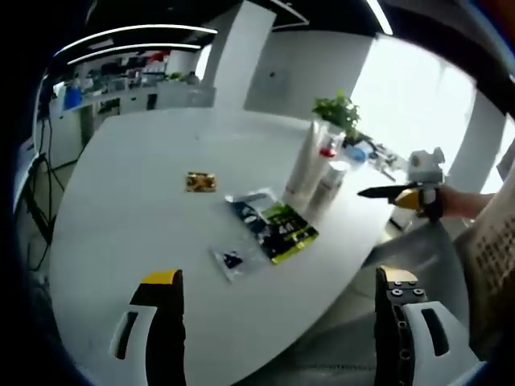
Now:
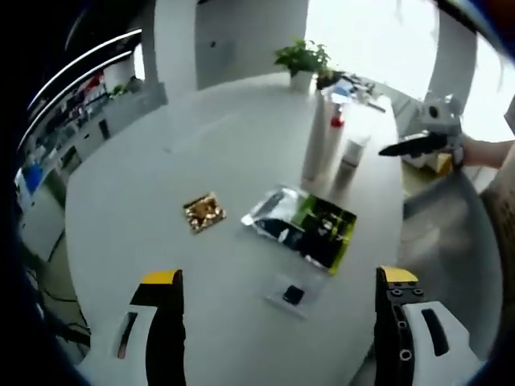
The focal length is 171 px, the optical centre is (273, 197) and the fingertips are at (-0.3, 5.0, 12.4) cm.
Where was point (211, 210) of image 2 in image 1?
[207, 183]
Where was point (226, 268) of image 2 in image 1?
[195, 220]
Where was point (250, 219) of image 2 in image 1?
[231, 199]
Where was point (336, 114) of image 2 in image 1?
[328, 146]
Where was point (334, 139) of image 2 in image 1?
[319, 167]
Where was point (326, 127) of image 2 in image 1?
[312, 151]
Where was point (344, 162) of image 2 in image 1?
[320, 183]
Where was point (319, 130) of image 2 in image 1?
[306, 152]
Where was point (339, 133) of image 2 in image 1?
[325, 162]
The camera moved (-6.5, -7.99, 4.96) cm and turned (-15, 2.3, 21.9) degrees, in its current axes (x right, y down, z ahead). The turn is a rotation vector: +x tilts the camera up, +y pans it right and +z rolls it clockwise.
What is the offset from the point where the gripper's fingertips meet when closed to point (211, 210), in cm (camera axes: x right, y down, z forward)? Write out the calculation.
Same point in image 1: (207, 183)
Lens distortion: small
Without the rotation = (207, 183) rotated by (15, -2.3, -21.9) degrees = (187, 166)
Parallax in y = 166 - 210 = -44 px
Pixels from centre = 166 - 197 = -31 px
Depth = (focal length * move down - pixels from centre * move ahead) / parallax = (171 * (-7.99) - (-31) * 4.96) / (-44) = (-1366.29 - (-153.76)) / (-44) = -1212.53 / (-44) = 27.6 cm
Right of the camera ~ -10.6 cm
Down from the camera ~ 2.2 cm
From the fingertips = (right, down, depth) - fingertips = (-10.6, 2.2, 27.6) - (-0.3, 5.0, 12.4) = (-10.3, -2.8, 15.2) cm
Is that point where the fingertips would close? no
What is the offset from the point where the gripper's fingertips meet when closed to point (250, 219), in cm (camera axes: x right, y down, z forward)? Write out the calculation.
Same point in image 1: (231, 199)
Lens distortion: small
Without the rotation = (231, 199) rotated by (15, -2.3, -21.9) degrees = (218, 172)
Parallax in y = 172 - 219 = -47 px
Pixels from centre = 172 - 197 = -25 px
Depth = (focal length * move down - pixels from centre * move ahead) / parallax = (171 * (-7.99) - (-25) * 4.96) / (-47) = (-1366.29 - (-124)) / (-47) = -1242.29 / (-47) = 26.4 cm
Right of the camera = (x - centre x) * depth / focal length = (250 - 273) * 26.4 / 171 = -3.6 cm
Down from the camera = (y - centre y) * depth / focal length = (219 - 197) * 26.4 / 171 = 3.4 cm
From the fingertips = (right, down, depth) - fingertips = (-3.6, 3.4, 26.4) - (-0.3, 5.0, 12.4) = (-3.3, -1.6, 14.0) cm
Is that point where the fingertips would close? no
